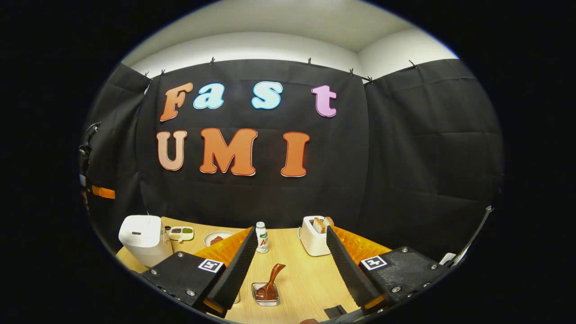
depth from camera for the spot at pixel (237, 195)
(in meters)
0.847 m
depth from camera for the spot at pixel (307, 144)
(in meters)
0.890 m
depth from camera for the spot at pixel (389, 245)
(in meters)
0.587 m
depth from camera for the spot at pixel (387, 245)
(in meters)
0.603 m
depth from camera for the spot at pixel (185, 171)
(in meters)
0.772 m
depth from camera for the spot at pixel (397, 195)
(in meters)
0.662 m
